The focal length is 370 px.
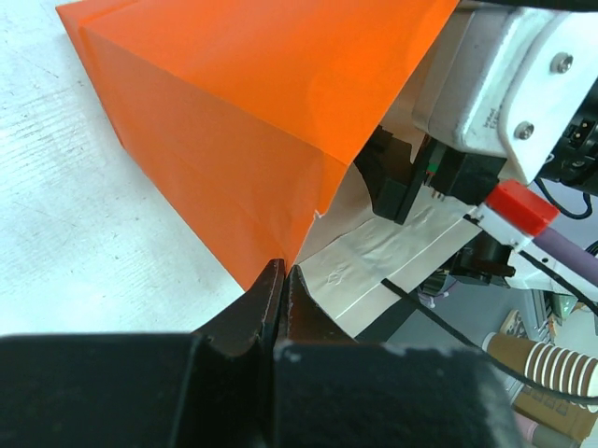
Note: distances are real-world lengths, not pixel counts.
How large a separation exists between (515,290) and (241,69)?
850 millimetres

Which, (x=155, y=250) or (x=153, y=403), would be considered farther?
(x=155, y=250)

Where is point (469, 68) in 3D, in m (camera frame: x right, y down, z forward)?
(0.067, -0.062, 0.142)

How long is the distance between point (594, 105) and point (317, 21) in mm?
153

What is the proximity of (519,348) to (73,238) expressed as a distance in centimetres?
76.5

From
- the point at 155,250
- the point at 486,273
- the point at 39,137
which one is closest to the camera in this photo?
the point at 39,137

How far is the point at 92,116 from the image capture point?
12.23 inches

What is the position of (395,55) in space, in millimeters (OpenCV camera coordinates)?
(29, -52, 109)

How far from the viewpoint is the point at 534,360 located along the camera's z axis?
0.660 m

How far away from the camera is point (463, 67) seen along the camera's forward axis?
0.471 feet

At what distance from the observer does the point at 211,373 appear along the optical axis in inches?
1.72

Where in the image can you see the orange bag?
(234,140)

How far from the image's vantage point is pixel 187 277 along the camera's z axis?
374 mm

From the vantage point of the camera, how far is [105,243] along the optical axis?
1.075 ft

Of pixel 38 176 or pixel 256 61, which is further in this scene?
pixel 38 176

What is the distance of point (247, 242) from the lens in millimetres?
157

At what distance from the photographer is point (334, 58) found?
0.370 feet

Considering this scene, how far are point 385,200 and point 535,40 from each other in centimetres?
9.3
